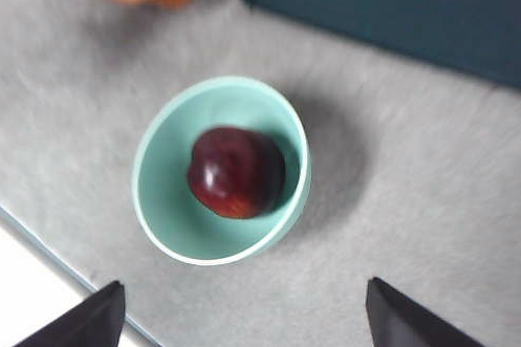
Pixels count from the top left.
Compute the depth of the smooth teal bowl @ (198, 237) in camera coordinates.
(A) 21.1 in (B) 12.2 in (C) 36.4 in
B
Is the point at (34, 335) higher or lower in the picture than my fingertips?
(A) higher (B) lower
B
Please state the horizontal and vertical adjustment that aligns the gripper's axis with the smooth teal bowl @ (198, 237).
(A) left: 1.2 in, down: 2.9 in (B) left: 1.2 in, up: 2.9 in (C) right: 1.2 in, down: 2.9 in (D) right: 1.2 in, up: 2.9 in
A
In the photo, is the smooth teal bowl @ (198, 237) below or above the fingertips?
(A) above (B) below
A
